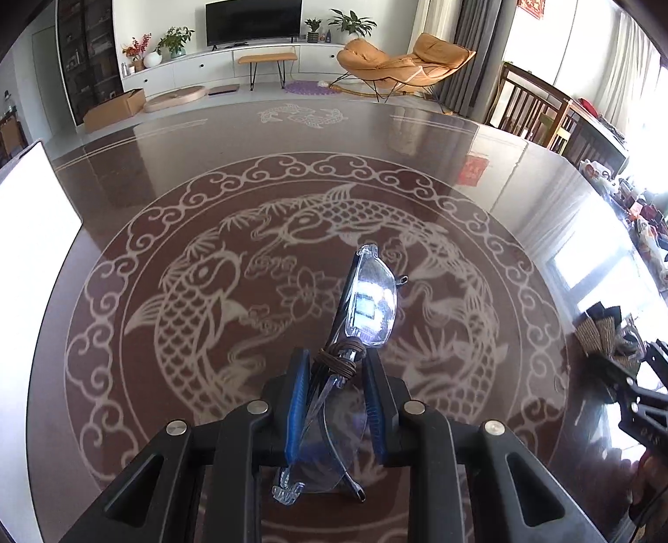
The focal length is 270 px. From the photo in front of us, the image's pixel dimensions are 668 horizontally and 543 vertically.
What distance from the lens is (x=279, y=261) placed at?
0.514 feet

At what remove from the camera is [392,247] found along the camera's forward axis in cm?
17.4

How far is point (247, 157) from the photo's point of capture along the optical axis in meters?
0.225

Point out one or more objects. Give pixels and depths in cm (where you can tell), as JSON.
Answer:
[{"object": "white flat panel", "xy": [28, 230]}, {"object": "dark table", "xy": [470, 168], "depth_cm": 27.0}, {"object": "round fish ornament", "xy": [199, 291], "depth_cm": 13.8}]

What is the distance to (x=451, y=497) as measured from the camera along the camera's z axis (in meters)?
0.039

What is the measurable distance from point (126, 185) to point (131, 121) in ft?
7.933

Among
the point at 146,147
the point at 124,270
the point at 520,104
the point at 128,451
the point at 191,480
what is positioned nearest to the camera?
the point at 191,480

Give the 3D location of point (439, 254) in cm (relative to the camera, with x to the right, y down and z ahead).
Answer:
(7.2, -1.2, 17.6)

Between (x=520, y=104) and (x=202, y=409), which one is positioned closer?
(x=202, y=409)

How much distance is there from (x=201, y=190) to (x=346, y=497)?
0.224m

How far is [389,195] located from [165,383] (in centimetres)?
20.0

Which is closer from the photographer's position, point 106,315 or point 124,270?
point 106,315

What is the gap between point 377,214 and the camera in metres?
0.192

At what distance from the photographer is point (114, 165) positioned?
22.1cm

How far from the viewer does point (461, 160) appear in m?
0.277

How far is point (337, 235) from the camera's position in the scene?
17.4cm

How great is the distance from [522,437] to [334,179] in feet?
0.744

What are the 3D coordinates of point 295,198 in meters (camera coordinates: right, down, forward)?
(-0.028, -0.054, 0.194)
